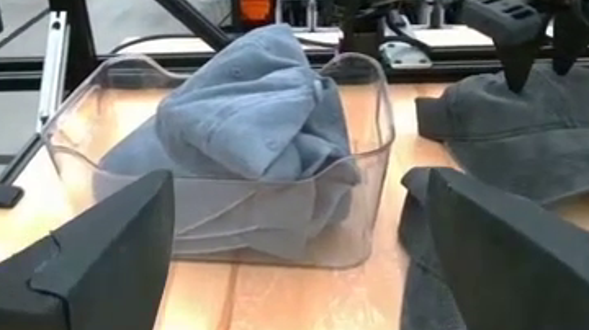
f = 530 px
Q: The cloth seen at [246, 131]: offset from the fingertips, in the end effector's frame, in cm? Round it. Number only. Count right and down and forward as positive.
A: -1, 8, 20
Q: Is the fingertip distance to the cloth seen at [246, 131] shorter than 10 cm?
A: no
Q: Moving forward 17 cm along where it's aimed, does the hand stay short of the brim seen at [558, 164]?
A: yes
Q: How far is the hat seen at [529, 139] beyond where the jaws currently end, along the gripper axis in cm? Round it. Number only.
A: 32
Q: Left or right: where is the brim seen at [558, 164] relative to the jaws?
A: right
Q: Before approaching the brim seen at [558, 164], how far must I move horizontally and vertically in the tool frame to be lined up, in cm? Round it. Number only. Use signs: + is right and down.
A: 24, 14
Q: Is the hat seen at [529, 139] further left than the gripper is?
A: no
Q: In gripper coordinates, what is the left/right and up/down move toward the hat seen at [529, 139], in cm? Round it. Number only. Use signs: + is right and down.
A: 24, 14
